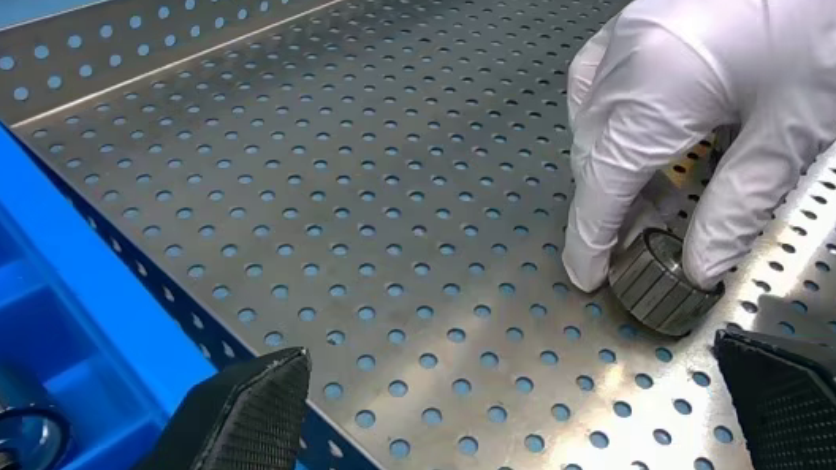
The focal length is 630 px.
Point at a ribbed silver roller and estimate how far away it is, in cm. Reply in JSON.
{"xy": [651, 287], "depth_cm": 24.9}
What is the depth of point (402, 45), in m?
0.396
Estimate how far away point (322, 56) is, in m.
0.380
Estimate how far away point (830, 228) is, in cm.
32.3
